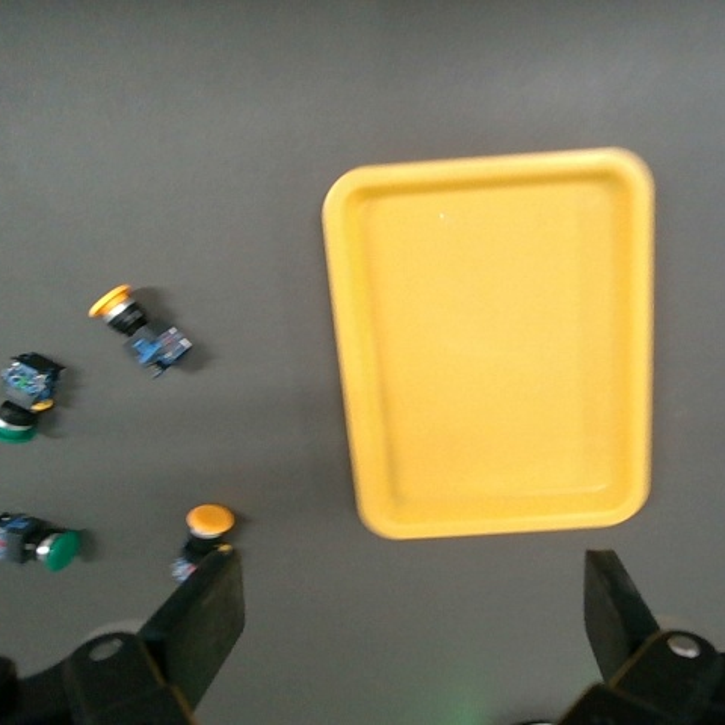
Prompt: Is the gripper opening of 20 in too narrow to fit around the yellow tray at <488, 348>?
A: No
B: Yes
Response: A

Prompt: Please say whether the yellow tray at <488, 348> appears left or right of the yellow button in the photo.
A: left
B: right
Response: B

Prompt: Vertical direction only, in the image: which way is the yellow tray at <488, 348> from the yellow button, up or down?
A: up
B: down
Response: A

